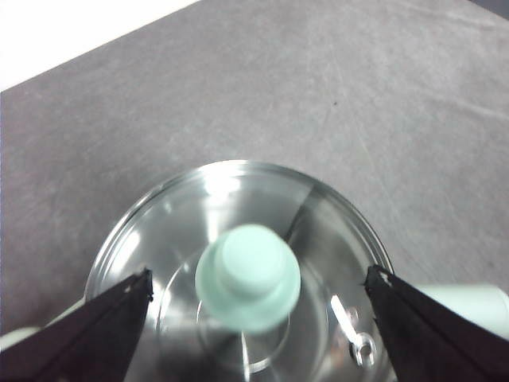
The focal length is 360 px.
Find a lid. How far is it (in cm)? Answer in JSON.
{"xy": [175, 231], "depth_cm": 21.6}
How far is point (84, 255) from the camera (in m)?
0.337
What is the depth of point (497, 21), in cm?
59.7
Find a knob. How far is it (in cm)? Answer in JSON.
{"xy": [247, 274], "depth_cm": 14.9}
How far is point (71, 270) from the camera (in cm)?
32.9
